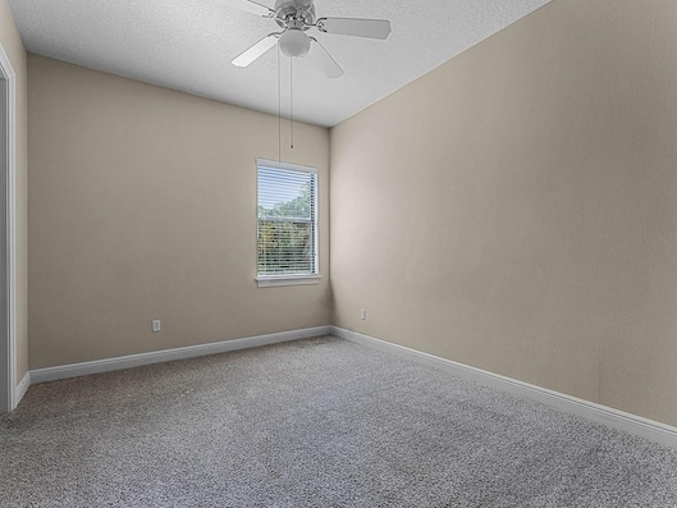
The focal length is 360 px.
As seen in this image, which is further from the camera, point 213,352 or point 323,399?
point 213,352

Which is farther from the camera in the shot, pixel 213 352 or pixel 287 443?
pixel 213 352

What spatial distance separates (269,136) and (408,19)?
7.21ft

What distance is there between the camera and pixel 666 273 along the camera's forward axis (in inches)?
81.7

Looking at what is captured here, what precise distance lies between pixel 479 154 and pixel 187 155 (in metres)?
2.89

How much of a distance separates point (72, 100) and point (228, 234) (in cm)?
186

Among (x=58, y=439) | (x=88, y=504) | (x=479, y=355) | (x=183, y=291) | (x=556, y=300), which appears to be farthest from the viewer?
(x=183, y=291)

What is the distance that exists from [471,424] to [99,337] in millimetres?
3240

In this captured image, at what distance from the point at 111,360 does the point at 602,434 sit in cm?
388

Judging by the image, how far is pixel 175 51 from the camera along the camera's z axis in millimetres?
3006

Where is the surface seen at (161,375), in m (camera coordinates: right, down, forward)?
(-1.60, 1.10, 3.18)

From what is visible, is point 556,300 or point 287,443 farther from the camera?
point 556,300

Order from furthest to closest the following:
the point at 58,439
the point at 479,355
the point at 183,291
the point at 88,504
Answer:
the point at 183,291
the point at 479,355
the point at 58,439
the point at 88,504

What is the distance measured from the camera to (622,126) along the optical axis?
2240 millimetres

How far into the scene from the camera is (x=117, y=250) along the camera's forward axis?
3381 millimetres

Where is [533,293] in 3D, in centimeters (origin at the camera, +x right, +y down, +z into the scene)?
(144, 30, 272)

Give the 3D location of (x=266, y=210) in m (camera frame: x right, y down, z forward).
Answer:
(-0.89, -0.54, 4.40)

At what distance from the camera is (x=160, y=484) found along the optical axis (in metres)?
1.66

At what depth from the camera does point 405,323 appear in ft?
12.5

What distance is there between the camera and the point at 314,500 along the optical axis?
1567mm

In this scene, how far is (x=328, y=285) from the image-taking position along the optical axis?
16.0ft

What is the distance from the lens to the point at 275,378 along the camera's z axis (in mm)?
3154

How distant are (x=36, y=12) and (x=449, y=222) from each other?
358 centimetres
